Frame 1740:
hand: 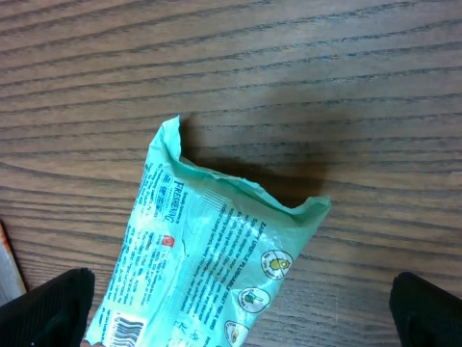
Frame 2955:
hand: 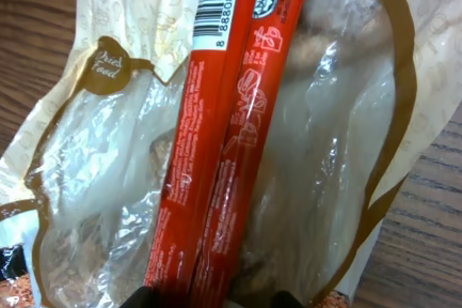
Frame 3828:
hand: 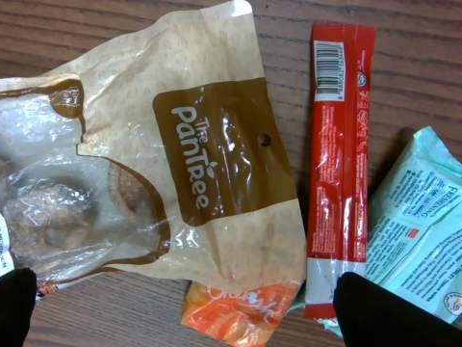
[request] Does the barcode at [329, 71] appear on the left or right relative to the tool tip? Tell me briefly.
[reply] Relative to the gripper, the barcode at [329, 71] is on the right.
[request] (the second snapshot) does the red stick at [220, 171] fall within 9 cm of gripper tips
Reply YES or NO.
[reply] YES
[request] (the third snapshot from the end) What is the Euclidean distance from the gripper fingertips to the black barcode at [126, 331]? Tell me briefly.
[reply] The black barcode at [126, 331] sits 8.7 cm from the gripper's fingertips.
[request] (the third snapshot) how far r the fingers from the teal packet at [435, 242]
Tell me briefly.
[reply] The teal packet at [435, 242] sits 14.3 cm from the gripper's fingertips.
